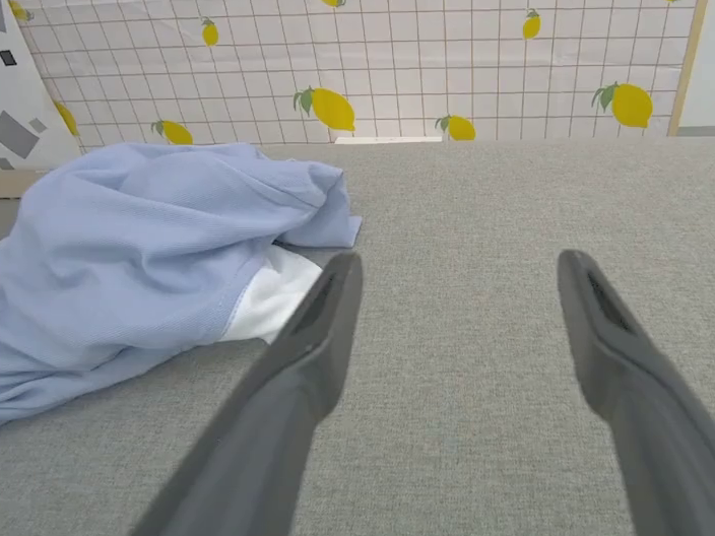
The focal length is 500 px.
Who's closer to the camera, the spot at <509, 131> or the spot at <216, 256>?
Answer: the spot at <216, 256>
Who's closer to the camera, the spot at <335, 490> or the spot at <521, 228>?
Answer: the spot at <335, 490>
Who's closer to the camera, the spot at <691, 47> or the spot at <115, 496>?
Answer: the spot at <115, 496>
Quick one: depth of the spot at <111, 157>? Roughly is fine.
Answer: 318mm
how far is the spot at <521, 228> from the spot at <111, 157> in real life
Roughly is fine.
Answer: 263mm
